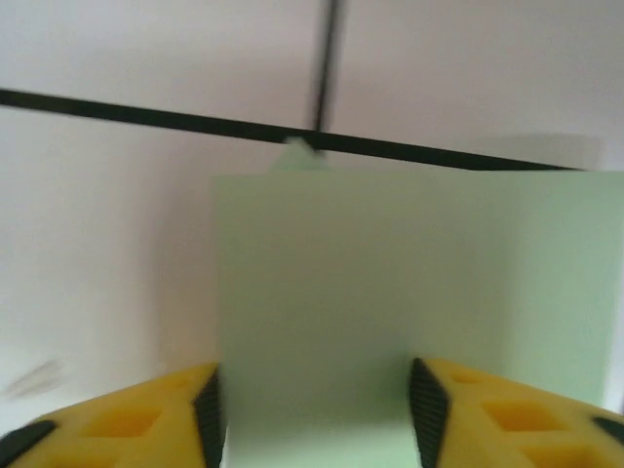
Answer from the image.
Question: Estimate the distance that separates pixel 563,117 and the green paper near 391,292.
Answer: My estimate is 60 millimeters.

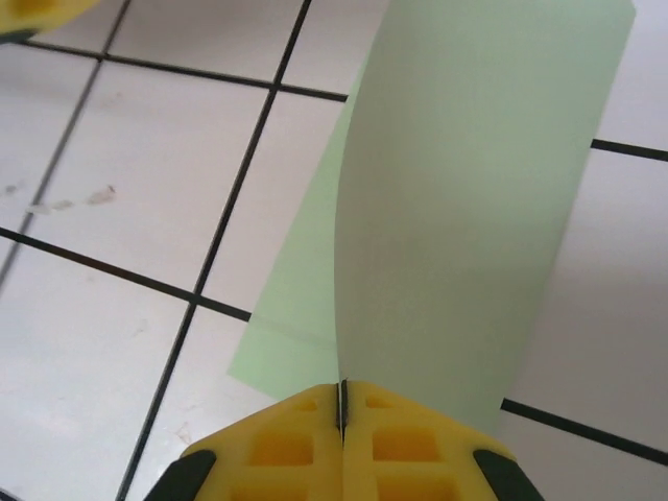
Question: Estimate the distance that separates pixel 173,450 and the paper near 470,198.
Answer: My estimate is 149 millimeters.

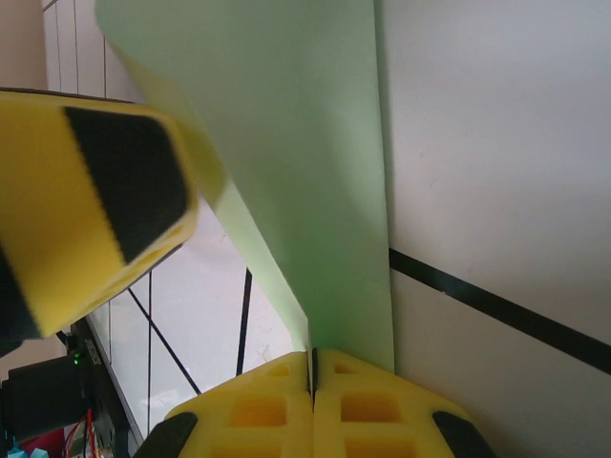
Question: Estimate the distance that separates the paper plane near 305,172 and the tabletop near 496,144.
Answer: My estimate is 45 millimeters.

